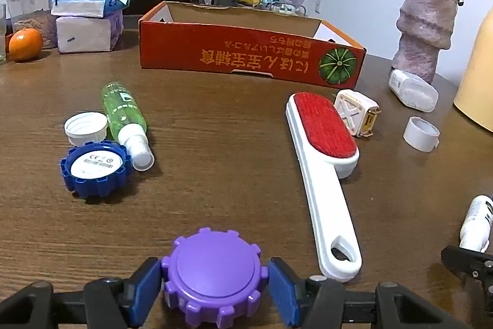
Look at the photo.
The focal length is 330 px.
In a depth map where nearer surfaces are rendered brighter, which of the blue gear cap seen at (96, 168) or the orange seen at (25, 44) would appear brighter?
the blue gear cap

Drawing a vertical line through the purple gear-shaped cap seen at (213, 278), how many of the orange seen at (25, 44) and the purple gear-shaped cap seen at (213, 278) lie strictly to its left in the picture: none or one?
one

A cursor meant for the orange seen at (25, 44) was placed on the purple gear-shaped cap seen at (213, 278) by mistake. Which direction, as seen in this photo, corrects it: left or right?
left

